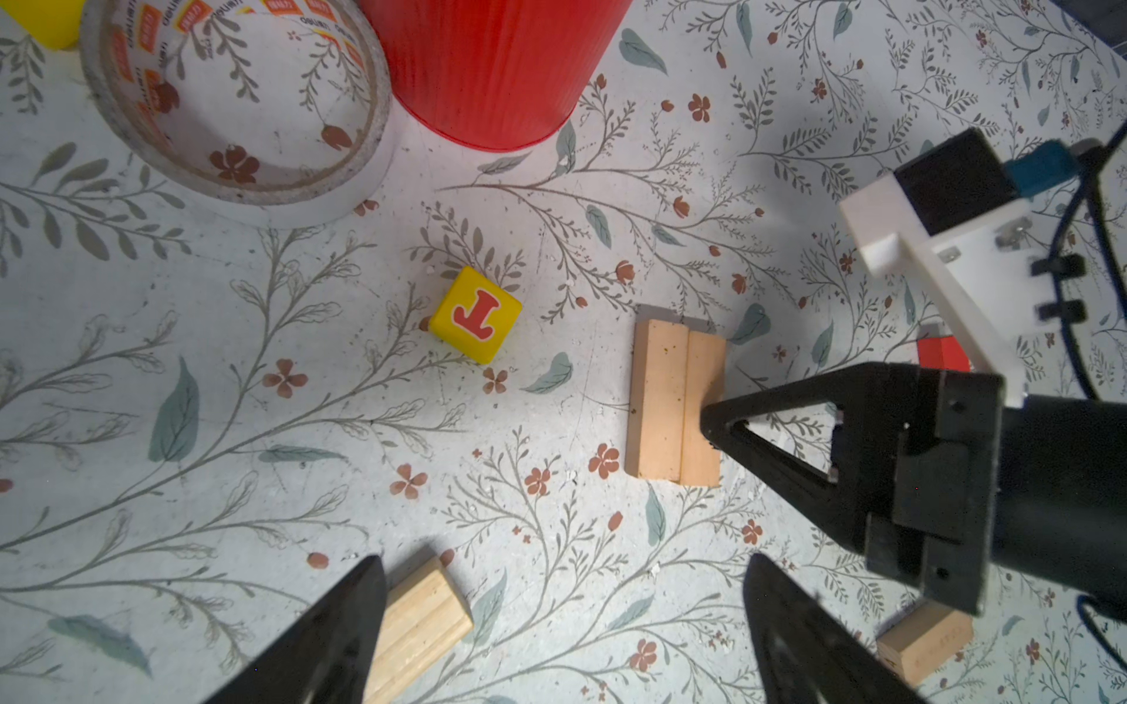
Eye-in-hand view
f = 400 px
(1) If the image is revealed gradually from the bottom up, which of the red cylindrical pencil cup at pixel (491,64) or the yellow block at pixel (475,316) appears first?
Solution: the yellow block
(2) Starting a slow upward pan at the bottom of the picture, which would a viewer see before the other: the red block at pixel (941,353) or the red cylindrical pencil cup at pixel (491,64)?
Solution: the red block
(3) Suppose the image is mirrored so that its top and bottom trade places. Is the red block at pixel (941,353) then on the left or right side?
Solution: right
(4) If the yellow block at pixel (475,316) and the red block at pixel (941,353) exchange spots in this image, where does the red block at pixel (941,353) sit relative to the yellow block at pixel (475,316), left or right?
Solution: left
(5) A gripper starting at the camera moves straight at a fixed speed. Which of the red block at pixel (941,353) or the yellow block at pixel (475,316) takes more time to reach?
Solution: the red block
